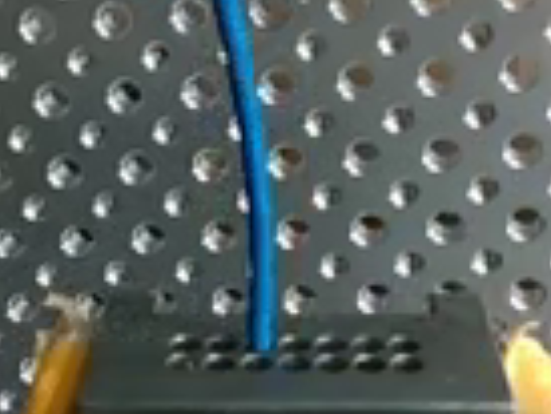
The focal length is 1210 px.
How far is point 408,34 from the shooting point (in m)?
0.295

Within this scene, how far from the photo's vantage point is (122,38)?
306 millimetres

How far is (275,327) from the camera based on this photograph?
0.415ft

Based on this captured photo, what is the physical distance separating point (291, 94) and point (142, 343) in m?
0.187

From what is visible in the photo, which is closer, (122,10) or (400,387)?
(400,387)

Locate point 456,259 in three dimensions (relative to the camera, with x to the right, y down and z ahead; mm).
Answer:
(47, 14, 316)

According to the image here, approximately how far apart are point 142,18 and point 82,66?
0.073ft

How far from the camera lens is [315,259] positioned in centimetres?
32.2

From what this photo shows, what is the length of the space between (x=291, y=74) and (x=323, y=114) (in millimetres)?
14

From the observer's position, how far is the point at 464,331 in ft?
0.414

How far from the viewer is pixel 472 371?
119mm

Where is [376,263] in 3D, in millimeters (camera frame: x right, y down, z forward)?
(27, 15, 319)

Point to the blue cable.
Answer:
(231, 42)

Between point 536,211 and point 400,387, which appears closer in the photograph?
point 400,387

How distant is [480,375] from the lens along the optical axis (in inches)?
4.68

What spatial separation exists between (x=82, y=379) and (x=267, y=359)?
1.9cm

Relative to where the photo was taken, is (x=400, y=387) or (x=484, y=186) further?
(x=484, y=186)

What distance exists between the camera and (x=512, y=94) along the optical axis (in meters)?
0.296

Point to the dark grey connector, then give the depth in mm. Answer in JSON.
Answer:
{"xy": [295, 399], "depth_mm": 115}
